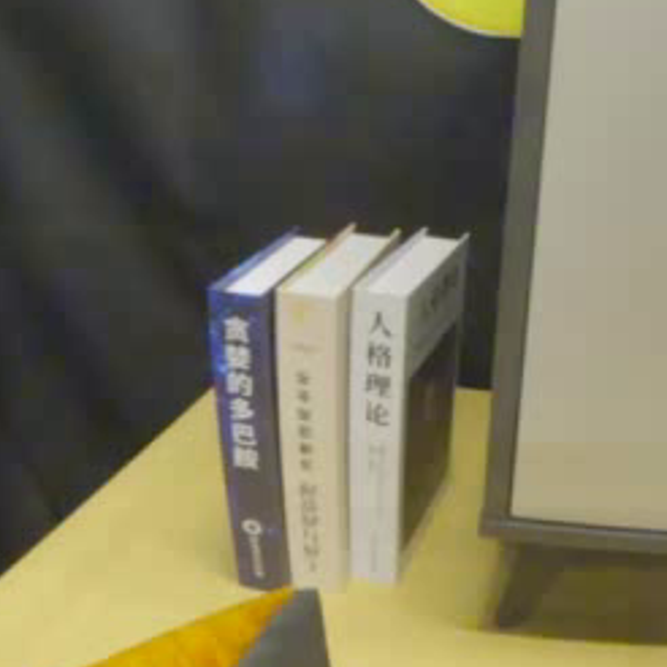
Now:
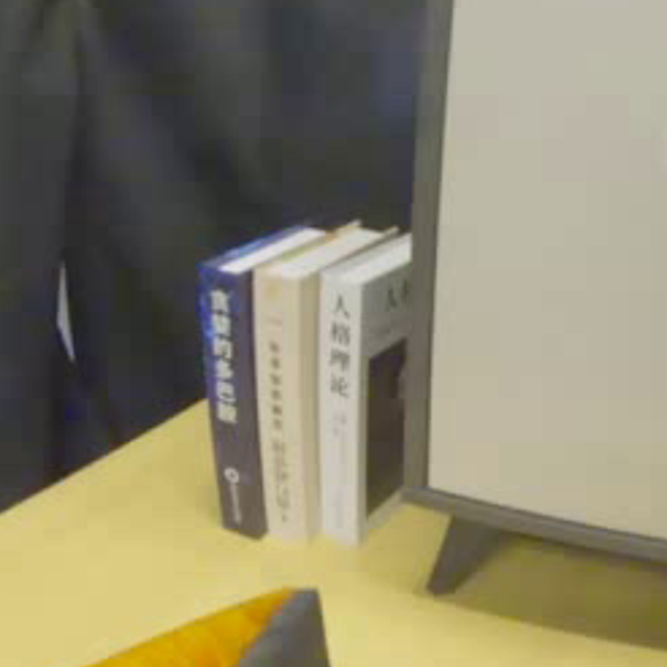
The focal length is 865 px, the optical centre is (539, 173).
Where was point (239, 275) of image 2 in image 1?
[258, 297]
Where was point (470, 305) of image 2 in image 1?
[567, 305]
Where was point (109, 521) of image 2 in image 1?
[101, 590]
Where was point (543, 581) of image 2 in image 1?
[615, 601]
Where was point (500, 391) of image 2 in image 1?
[601, 395]
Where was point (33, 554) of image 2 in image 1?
[35, 645]
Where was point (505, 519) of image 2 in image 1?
[592, 538]
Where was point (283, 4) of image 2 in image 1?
out of view
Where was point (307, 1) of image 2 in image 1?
out of view
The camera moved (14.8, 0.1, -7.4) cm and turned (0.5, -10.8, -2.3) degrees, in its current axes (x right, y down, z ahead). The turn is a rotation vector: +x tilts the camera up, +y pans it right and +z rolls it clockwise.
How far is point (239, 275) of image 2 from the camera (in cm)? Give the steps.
Same point in image 1: (258, 297)
Lens distortion: too large to triangulate
Depth by eye ≈ 63.6 cm
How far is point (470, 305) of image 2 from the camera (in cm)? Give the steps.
Same point in image 1: (567, 305)
Lens distortion: too large to triangulate
Depth by eye ≈ 53.7 cm
